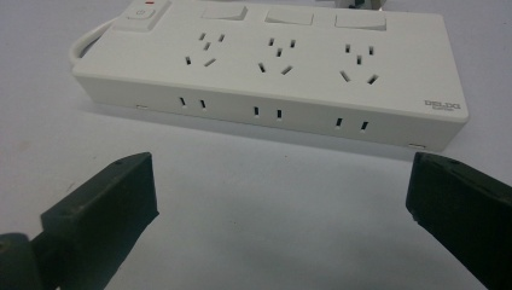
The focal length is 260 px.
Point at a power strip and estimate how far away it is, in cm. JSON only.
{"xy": [339, 73], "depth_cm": 13.6}
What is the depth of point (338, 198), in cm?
12.4
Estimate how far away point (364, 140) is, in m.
0.140
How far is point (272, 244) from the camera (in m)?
0.114
